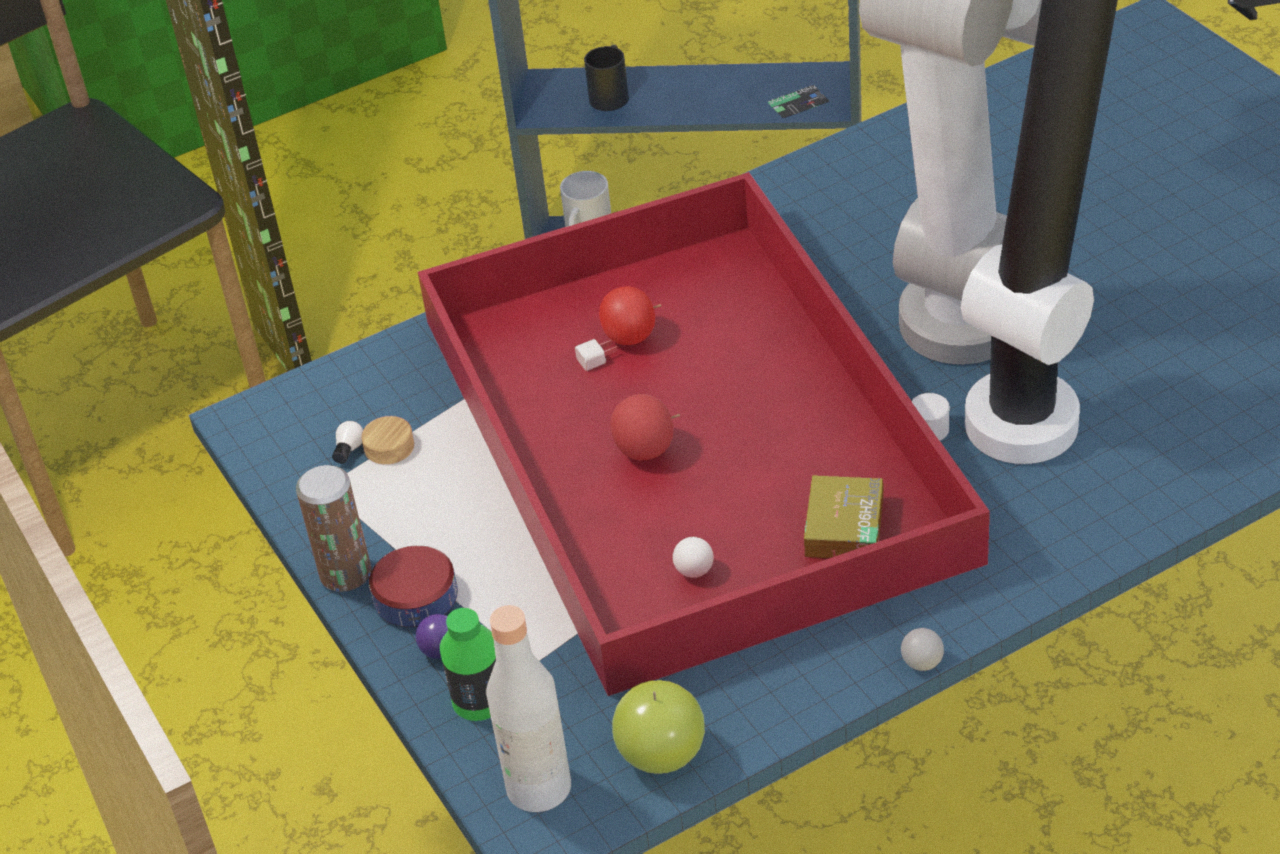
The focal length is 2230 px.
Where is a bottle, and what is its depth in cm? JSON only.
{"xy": [468, 663], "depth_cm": 205.5}
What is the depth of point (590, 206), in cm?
379.9
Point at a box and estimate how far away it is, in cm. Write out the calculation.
Position in the image: (842, 515)
Edge pixels: (807, 516), (880, 519)
Apparent span = √((880 - 807)² + (519 - 516)²) = 73 px
Actual span ≈ 7.2 cm
Depth = focal length × actual span / apparent span = 2230 × 7.2 / 73 = 219.9 cm
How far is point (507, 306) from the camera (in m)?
2.541
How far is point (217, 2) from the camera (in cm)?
318.3
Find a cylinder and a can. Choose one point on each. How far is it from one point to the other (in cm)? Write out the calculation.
Cylinder: pixel (388, 440), depth ≈ 236.6 cm
Can: pixel (334, 528), depth ≈ 217.8 cm
Difference across the image ≈ 9.0 cm
Depth difference = 236.6 - 217.8 = 18.8 cm
Straight-line distance = √(difference across the image² + depth difference²) = √(9.0² + 18.8²) = 20.8 cm
